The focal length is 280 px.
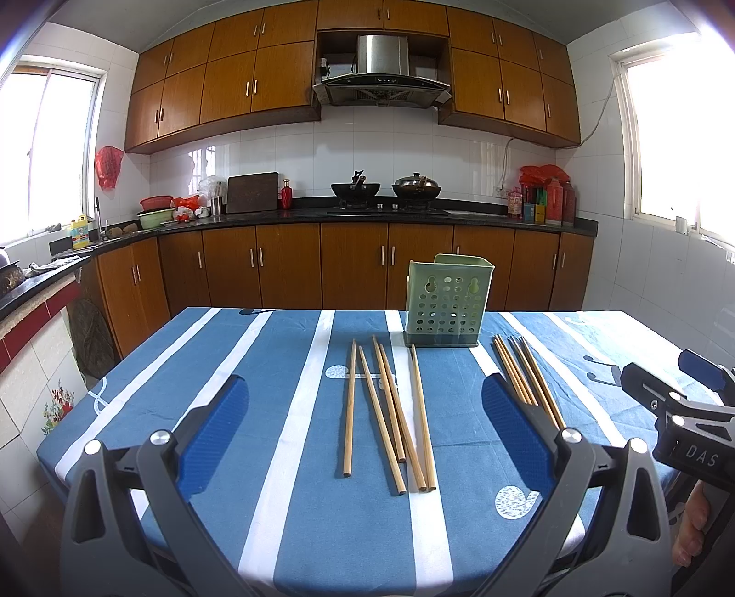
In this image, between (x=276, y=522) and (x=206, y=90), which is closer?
(x=276, y=522)

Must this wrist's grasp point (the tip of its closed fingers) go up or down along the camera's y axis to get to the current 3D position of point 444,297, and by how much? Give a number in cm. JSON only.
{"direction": "up", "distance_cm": 3.9}

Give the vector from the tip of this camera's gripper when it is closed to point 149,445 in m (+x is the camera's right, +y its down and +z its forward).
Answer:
(-0.065, 0.009, -0.074)

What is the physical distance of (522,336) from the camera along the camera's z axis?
461 mm

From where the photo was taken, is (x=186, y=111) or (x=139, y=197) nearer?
(x=186, y=111)

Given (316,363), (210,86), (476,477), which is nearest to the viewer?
(476,477)

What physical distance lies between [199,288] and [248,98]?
4.165ft

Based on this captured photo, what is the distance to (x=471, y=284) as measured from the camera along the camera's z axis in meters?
0.403

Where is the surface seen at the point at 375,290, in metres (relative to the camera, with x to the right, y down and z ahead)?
(0.050, -0.057, 1.603)

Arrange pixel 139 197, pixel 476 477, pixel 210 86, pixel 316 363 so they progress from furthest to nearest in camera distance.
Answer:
1. pixel 139 197
2. pixel 210 86
3. pixel 316 363
4. pixel 476 477

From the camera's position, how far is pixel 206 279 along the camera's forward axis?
1.552 metres

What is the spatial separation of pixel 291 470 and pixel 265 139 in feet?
7.126

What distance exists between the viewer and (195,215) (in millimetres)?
1819

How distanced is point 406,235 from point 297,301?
722 mm

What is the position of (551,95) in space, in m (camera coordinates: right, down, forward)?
(1.346, -1.493, 1.313)

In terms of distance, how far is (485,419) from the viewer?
283mm

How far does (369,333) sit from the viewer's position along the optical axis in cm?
48.9

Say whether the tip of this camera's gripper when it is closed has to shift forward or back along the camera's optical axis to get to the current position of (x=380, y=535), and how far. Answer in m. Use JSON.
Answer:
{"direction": "forward", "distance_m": 0.030}

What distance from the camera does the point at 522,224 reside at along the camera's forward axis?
4.856 feet

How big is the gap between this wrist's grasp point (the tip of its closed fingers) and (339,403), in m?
0.208

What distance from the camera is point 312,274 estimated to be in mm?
1560

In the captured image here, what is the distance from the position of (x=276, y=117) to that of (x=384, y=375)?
188.5cm

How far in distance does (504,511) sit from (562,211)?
212.8 centimetres

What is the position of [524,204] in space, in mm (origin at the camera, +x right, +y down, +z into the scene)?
(1195, -725, 1807)

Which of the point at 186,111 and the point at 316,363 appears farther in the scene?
the point at 186,111

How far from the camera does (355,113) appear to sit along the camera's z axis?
172.4 centimetres

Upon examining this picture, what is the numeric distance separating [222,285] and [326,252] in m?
0.685
